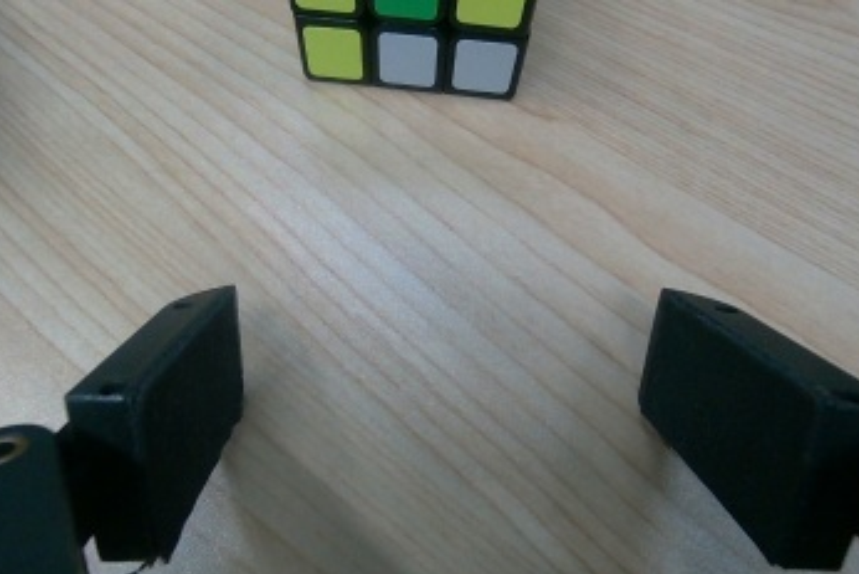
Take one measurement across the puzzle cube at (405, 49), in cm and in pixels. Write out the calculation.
Real span ≈ 5.5 cm
Opposite edges: (301, 49), (525, 49)
Apparent span = 525 − 301 = 224 px
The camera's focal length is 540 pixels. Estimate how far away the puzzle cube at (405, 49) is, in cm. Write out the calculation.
Distance = focal length × real span ÷ apparent span = 540 × 5.5 ÷ 224 = 13.3 cm
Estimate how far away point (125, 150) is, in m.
0.132
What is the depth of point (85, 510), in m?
0.060
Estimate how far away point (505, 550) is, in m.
0.090
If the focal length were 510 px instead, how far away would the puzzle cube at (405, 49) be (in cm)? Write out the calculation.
Distance = focal length × real span ÷ apparent span = 510 × 5.5 ÷ 224 = 12.5 cm
